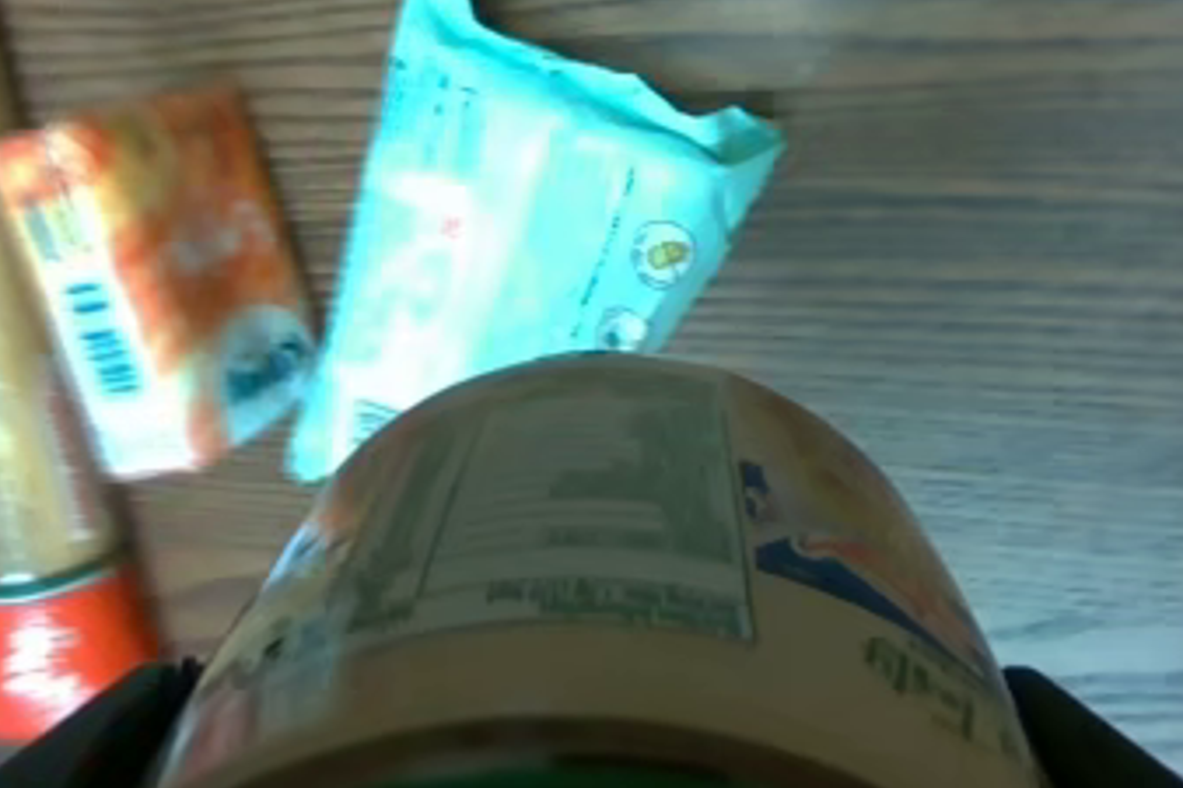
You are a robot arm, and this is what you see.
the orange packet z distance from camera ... 22 centimetres
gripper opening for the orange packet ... 5 centimetres
